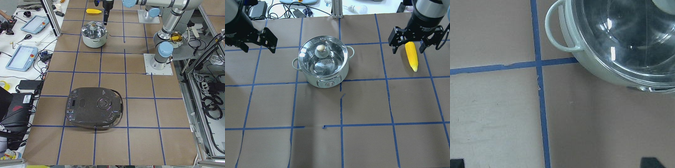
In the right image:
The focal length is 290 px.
> Looking down the gripper's axis, how far ahead of the tips is the pot at (589,52) in centimetres? No need to be exact.
21cm
> how much sideways and how much vertical for the gripper to target the pot at (589,52)
Use centimetres. No need to be exact.
right 6cm / up 5cm
